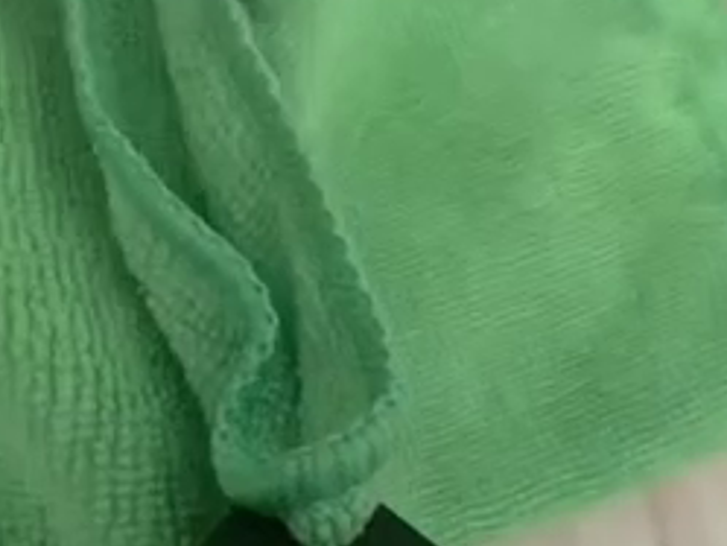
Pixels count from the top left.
For the surface at (302, 527) versus the surface at (401, 220), closer to the camera is the surface at (302, 527).
From where the picture was taken, the surface at (328, 521) is about 9.0 centimetres away.
The distance between the lens and the surface at (430, 97) is 17.7 centimetres.
Measured from the camera, the surface at (562, 477) is 16.3 centimetres away.
